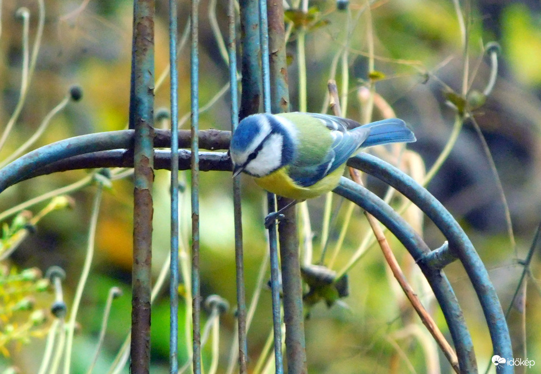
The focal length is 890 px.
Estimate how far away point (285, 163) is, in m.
0.514
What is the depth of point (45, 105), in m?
0.725
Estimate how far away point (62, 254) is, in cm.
69.9
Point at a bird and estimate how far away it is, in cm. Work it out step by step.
Pixel: (303, 151)
Opposite edges: (232, 162), (412, 133)
Apparent size = sqrt((412 - 232)**2 + (162 - 133)**2) = 182 px
Physical size ~ 10.6 cm
Distance from the camera = focal length * physical size / apparent size = 890 * 10.6 / 182 = 51.8 cm
